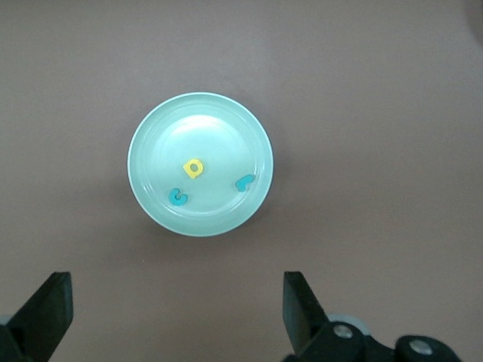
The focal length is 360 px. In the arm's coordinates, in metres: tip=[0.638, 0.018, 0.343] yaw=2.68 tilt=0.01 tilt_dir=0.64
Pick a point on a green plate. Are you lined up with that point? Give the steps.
Green plate: pixel (201, 151)
Going straight down, the gripper lands at: (195, 165)
Gap right in the picture ≈ 0.009 m
Gap up in the picture ≈ 0.018 m
Picture right, in the arm's axes = (cos(yaw), sin(yaw)) = (cos(2.68), sin(2.68)) = (-0.895, 0.445)
Picture up, in the arm's axes = (-sin(yaw), cos(yaw)) = (-0.445, -0.895)
Move = gap right × picture right + gap up × picture up = 0.009 × (-0.895, 0.445) + 0.018 × (-0.445, -0.895) = (-0.016, -0.012) m
Target = tip + move = (0.638, 0.018) + (-0.016, -0.012) = (0.622, 0.006) m
Length of the move = √((-0.016)² + (-0.012)²) = 0.02000 m
Lined up (within 0.02 m)? 0.02000 ≥ 0.02, so no
